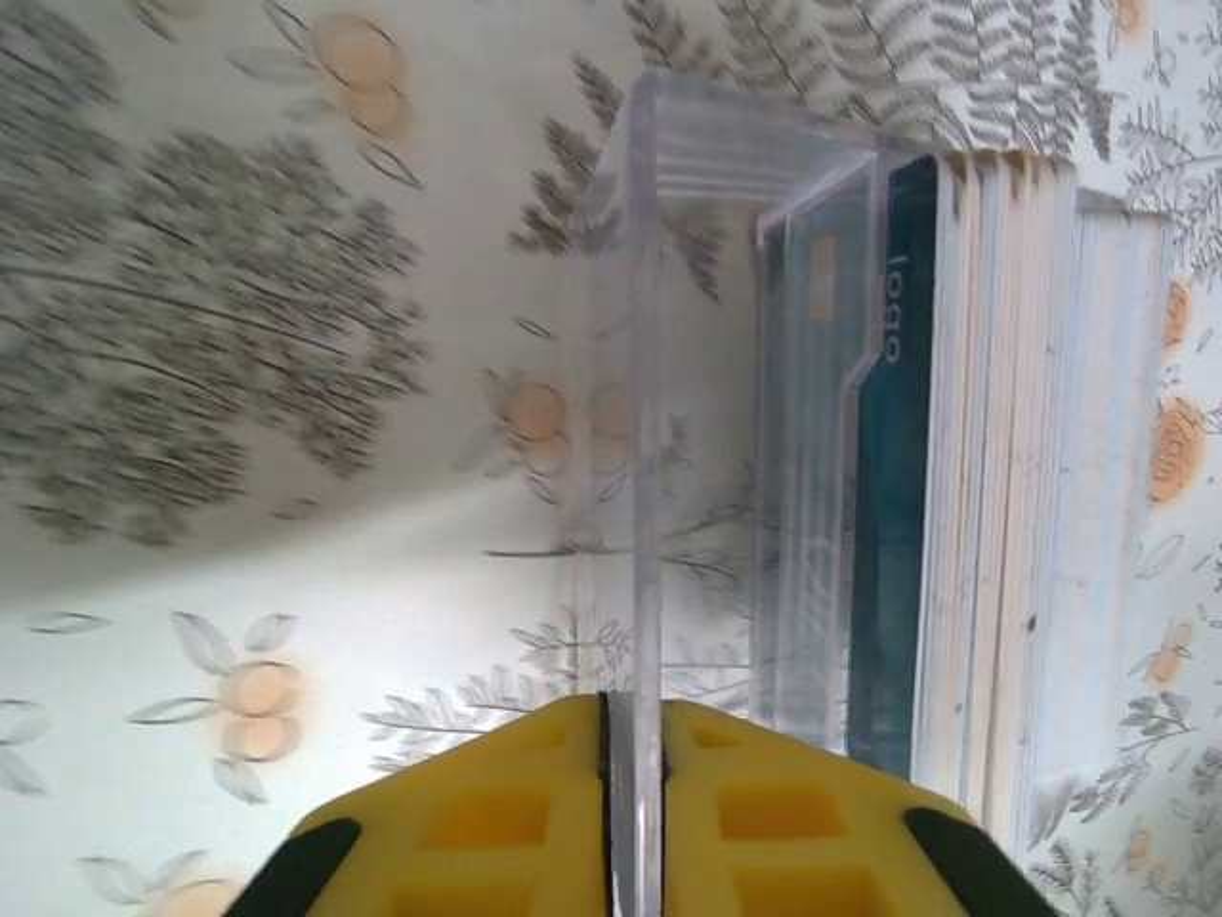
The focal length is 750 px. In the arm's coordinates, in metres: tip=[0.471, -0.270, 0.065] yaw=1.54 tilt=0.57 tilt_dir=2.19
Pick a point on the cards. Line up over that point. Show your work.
Cards: pixel (894, 478)
Going straight down, the gripper lands at: (519, 629)
Gap right in the image: about 0.046 m
Gap up in the image: about 0.028 m
Image right, in the arm's axes = (cos(yaw), sin(yaw)) = (cos(1.54), sin(1.54)) = (0.031, 1.000)
Image up, in the arm's axes = (-sin(yaw), cos(yaw)) = (-1.000, 0.031)
Move = gap right * image right + gap up * image up = 0.046 * (0.031, 1.000) + 0.028 * (-1.000, 0.031) = (-0.027, 0.047) m
Target = tip + move = (0.471, -0.270) + (-0.027, 0.047) = (0.444, -0.223) m
Distance to move = sqrt((-0.027)^2 + 0.047^2) = 0.054 m
Already lined up (within 0.02 m)? 0.054 >= 0.02, so no
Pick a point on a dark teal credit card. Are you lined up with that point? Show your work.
Dark teal credit card: pixel (892, 554)
Going straight down, the gripper lands at: (519, 629)
Gap right in the image: about 0.046 m
Gap up in the image: about 0.016 m
Image right, in the arm's axes = (cos(yaw), sin(yaw)) = (cos(1.54), sin(1.54)) = (0.031, 1.000)
Image up, in the arm's axes = (-sin(yaw), cos(yaw)) = (-1.000, 0.031)
Move = gap right * image right + gap up * image up = 0.046 * (0.031, 1.000) + 0.016 * (-1.000, 0.031) = (-0.015, 0.046) m
Target = tip + move = (0.471, -0.270) + (-0.015, 0.046) = (0.456, -0.224) m
Distance to move = sqrt((-0.015)^2 + 0.046^2) = 0.048 m
Lined up (within 0.02 m)? 0.048 >= 0.02, so no
